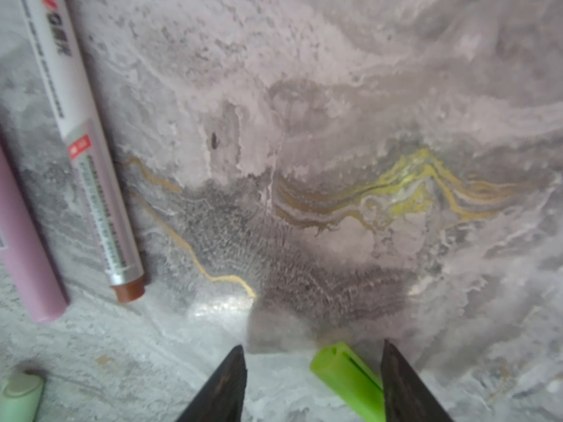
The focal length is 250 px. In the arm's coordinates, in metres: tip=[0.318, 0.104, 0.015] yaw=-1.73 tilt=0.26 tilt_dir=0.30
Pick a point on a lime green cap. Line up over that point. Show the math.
Lime green cap: at (349, 382)
Going straight down, the gripper lands at: (309, 353)
Offset right in the picture ≈ 0.015 m
Offset up in the picture ≈ -0.005 m
Picture right, in the arm's axes = (cos(yaw), sin(yaw)) = (cos(-1.73), sin(-1.73)) = (-0.159, -0.987)
Picture up, in the arm's axes = (-sin(yaw), cos(yaw)) = (0.987, -0.159)
Move = offset right × picture right + offset up × picture up = 0.015 × (-0.159, -0.987) + (-0.005) × (0.987, -0.159) = (-0.007, -0.014) m
New position = tip + move = (0.318, 0.104) + (-0.007, -0.014) = (0.311, 0.090) m
Length of the move = √((-0.007)² + (-0.014)²) = 0.016 m
Lined up before the move (within 0.02 m)? 0.016 < 0.02, so yes
